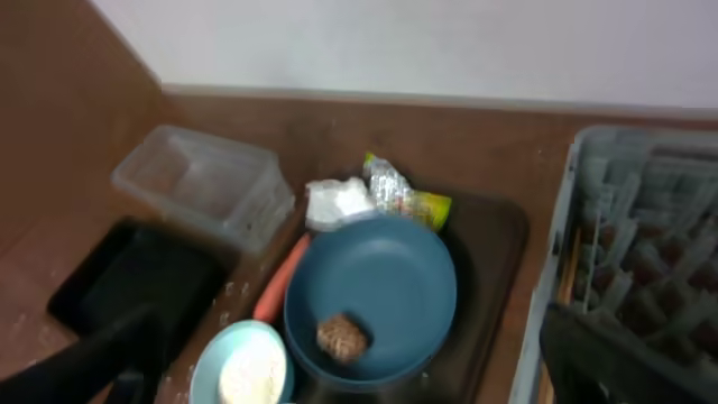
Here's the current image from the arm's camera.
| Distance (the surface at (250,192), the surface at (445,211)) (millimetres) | 262 |
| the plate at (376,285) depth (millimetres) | 458 |
